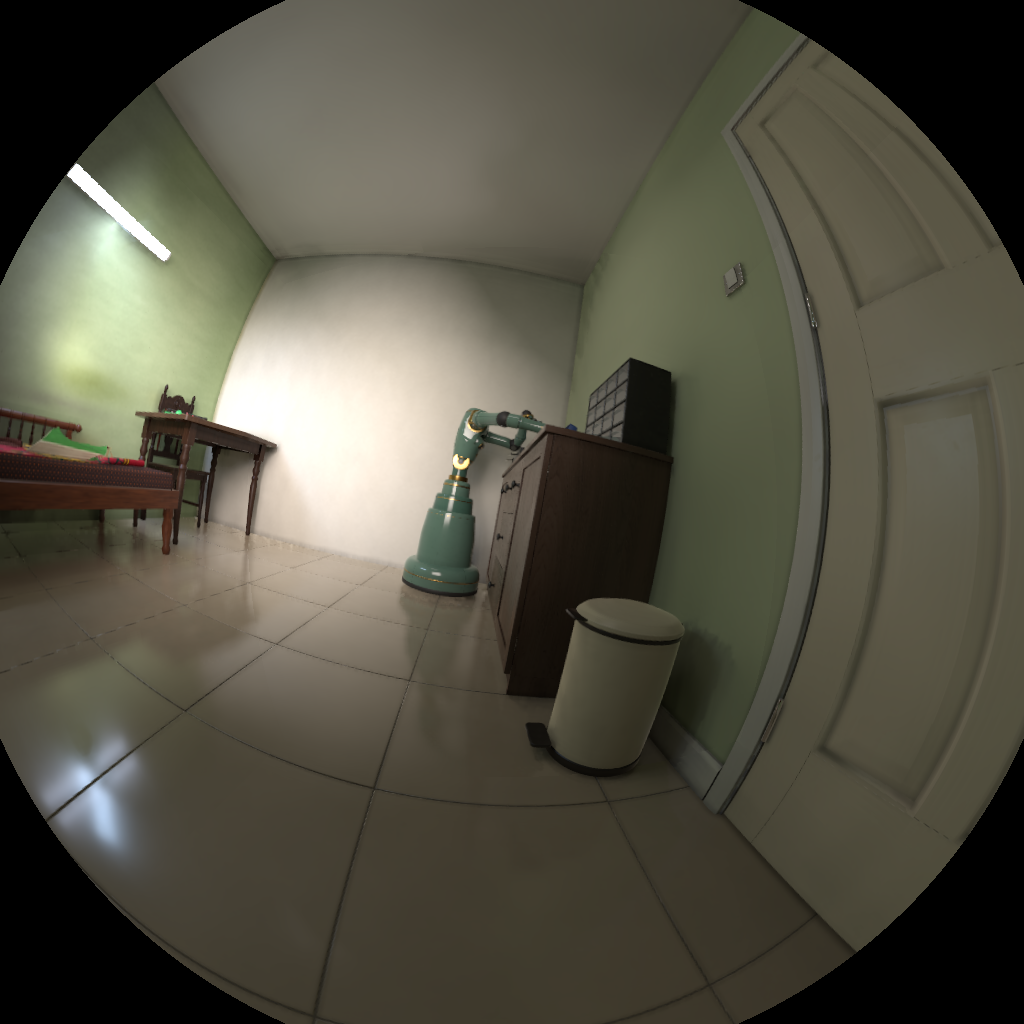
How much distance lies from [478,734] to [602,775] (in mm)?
308

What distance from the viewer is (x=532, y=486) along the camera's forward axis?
1.071 metres

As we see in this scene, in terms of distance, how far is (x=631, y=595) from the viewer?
953mm

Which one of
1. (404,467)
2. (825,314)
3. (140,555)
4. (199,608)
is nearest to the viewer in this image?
(825,314)

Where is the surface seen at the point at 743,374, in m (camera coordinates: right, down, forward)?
(0.571, -0.339, 0.647)

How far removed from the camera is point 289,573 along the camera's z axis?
1.564 meters

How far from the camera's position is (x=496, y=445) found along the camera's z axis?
2467mm

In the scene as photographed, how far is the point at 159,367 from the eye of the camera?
1.339 m

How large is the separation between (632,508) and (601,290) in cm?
189.9

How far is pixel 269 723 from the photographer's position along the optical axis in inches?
19.30

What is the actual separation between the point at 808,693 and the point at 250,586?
6.215 feet

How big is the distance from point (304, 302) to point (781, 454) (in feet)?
11.421

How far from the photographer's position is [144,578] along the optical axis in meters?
0.778

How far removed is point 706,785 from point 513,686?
0.611m

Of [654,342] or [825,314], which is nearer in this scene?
[825,314]

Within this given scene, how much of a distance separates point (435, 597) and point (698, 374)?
5.469 feet

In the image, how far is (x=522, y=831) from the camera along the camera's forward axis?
15.55 inches

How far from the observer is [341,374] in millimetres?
2316

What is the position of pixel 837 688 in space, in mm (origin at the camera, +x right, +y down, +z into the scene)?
(504, 273, 294)

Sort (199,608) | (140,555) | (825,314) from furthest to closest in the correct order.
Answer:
(140,555) > (199,608) > (825,314)

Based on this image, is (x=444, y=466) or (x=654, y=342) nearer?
(x=654, y=342)

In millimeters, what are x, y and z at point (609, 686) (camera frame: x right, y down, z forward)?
(190, 340, 578)

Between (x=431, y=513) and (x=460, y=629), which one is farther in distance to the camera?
(x=431, y=513)
